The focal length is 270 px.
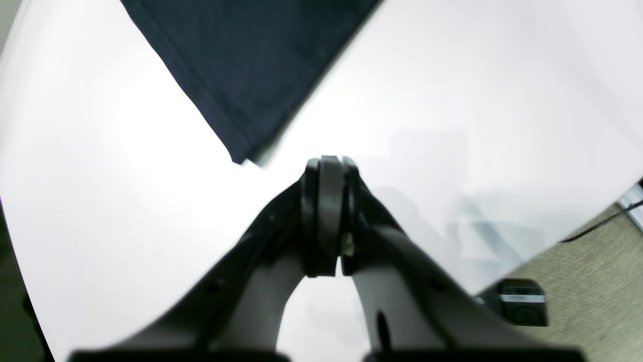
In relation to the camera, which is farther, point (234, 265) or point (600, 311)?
point (600, 311)

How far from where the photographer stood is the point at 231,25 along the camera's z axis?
0.784ft

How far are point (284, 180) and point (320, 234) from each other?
0.149 meters

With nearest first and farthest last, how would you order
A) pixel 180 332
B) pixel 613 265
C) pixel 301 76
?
pixel 180 332 → pixel 301 76 → pixel 613 265

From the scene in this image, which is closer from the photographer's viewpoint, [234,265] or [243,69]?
[234,265]

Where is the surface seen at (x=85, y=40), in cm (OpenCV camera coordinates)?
(-29.1, -17.3, 32.3)

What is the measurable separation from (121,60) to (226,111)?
16.1 cm

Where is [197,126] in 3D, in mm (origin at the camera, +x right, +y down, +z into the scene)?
(-126, -56, 265)

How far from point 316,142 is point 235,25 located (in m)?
0.126

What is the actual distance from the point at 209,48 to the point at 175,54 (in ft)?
0.154

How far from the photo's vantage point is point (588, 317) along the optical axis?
2.408 feet

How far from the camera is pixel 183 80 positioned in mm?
269

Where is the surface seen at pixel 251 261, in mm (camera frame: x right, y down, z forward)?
(-19, 19, 68)

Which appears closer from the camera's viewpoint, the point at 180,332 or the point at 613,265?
the point at 180,332

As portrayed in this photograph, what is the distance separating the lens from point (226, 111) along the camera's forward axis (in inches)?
9.88

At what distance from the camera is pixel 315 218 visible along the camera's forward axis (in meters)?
0.091

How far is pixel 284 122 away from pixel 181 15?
15.6 cm

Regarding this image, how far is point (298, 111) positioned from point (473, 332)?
8.11 inches

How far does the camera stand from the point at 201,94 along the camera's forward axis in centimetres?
26.1

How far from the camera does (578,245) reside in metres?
0.721

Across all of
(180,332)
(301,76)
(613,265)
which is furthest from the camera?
(613,265)

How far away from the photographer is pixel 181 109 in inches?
10.63

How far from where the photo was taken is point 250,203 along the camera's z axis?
0.249 m
